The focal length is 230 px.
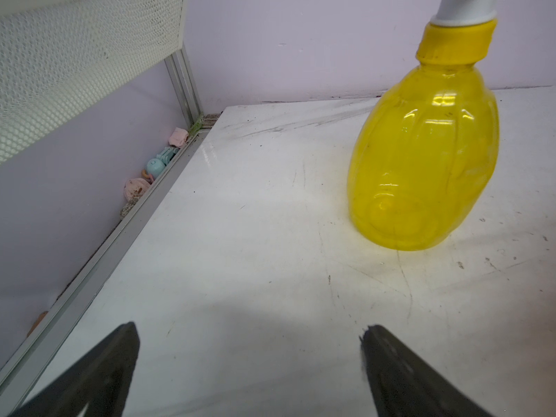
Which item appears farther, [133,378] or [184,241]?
[184,241]

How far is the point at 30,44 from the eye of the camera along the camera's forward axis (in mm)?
97

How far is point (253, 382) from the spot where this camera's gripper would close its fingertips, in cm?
7.8

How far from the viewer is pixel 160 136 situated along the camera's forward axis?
385 mm

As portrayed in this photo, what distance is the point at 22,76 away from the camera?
99mm

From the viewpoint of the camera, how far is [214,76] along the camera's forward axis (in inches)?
16.16

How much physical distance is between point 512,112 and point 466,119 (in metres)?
0.26

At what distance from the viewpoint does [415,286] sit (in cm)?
18.3

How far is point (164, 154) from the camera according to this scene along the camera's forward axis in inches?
14.89

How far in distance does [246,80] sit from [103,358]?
42.5 cm

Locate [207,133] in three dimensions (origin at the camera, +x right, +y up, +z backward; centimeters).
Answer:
(-12.8, 12.5, -40.4)

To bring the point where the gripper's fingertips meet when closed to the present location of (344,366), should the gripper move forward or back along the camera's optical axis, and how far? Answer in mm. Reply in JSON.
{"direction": "forward", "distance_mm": 57}

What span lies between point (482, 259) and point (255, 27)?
384mm

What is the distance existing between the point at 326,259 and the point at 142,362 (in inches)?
6.27

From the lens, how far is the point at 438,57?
0.13m

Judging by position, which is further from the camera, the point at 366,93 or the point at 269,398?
the point at 366,93

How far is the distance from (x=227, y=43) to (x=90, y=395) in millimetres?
434

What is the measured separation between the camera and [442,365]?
15.0cm

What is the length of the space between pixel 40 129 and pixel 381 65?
40.5cm

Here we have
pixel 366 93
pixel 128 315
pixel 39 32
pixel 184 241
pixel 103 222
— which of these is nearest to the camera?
pixel 39 32

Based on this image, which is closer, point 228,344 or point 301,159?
point 228,344

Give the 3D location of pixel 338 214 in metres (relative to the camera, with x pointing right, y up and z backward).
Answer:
(0.057, -0.005, -0.235)

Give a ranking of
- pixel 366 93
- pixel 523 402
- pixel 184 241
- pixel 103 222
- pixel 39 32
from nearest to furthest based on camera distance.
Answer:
pixel 39 32 → pixel 523 402 → pixel 184 241 → pixel 103 222 → pixel 366 93

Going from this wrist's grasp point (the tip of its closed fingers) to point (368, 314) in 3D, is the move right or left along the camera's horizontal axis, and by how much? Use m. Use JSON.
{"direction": "right", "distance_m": 0.072}

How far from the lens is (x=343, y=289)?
0.19 meters

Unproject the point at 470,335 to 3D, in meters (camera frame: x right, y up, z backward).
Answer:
(0.118, -0.074, -0.160)

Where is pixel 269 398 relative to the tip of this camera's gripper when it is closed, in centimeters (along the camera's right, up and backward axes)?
(0.4, -6.0, -4.9)
